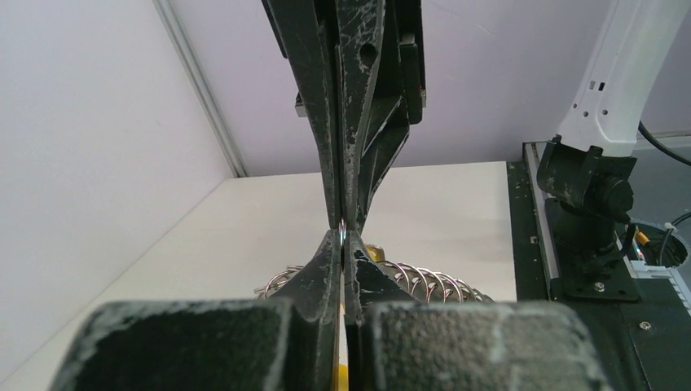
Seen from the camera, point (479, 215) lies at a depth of 57.3 centimetres.
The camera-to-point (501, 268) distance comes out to 46.7 centimetres.
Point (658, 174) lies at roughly 54.4 centimetres from the camera.
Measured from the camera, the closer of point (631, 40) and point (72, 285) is point (631, 40).
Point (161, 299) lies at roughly 58.4 centimetres from the camera.
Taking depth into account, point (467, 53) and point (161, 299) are 70.3 centimetres apart.
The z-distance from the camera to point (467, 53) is 66.5 centimetres.
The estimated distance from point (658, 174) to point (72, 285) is 98.3 centimetres.
